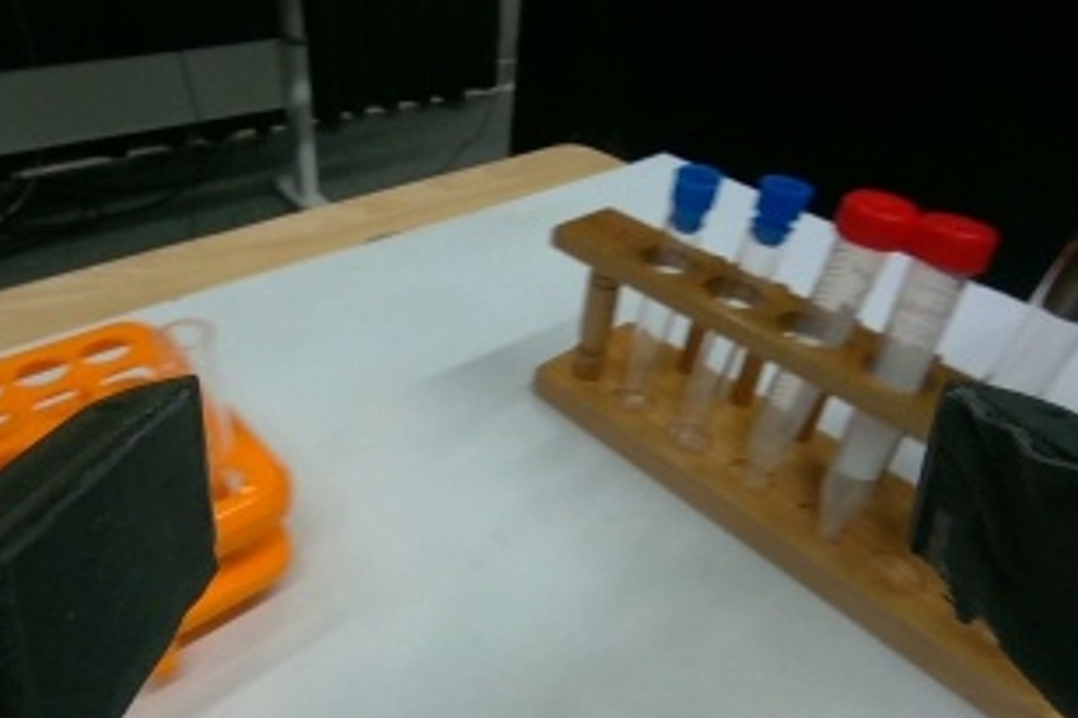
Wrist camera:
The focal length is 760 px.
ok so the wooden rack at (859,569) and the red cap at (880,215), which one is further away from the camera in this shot That's the wooden rack.
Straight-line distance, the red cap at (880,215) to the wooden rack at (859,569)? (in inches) Around 4.8 inches, point to point.
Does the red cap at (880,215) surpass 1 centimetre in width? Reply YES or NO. YES
